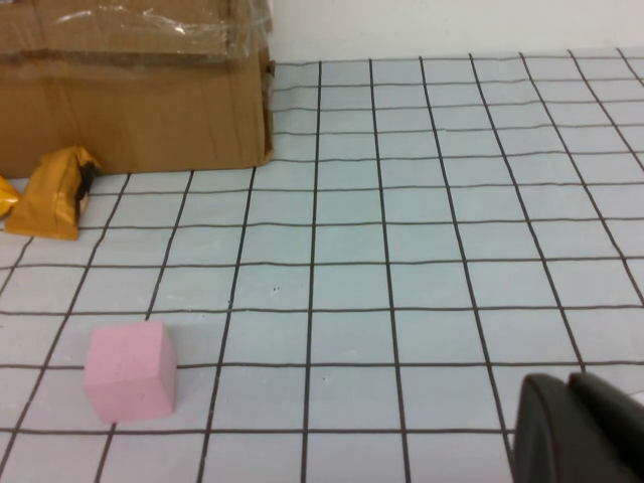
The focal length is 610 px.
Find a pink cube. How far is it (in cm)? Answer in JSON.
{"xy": [131, 369], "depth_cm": 31.2}
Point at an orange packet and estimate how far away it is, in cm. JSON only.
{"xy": [55, 190], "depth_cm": 41.8}
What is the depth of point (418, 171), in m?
0.504
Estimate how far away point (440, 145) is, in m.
0.531
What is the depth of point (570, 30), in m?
0.646
